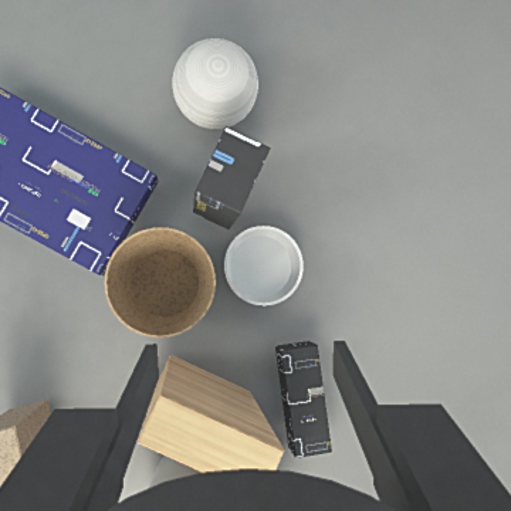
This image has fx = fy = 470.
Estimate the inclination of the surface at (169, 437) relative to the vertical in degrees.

90 degrees

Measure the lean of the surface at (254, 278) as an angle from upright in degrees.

90 degrees

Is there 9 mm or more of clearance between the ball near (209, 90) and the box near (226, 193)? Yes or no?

yes

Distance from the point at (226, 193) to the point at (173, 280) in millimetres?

91 mm

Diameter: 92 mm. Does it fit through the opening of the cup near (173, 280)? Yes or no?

no

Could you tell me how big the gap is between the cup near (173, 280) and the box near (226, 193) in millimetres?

22 mm

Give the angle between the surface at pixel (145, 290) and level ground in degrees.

0 degrees

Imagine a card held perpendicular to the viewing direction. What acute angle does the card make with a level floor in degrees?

9 degrees

